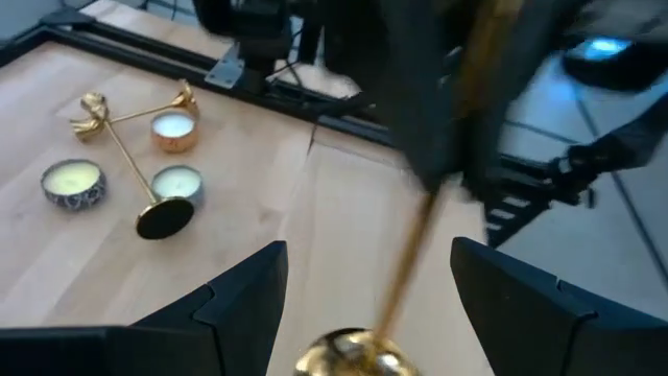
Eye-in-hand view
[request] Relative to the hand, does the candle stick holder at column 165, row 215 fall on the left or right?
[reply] left
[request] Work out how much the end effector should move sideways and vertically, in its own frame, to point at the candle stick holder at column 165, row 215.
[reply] left 20.9cm, then down 10.3cm
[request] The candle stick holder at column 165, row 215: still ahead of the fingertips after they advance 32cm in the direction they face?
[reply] no
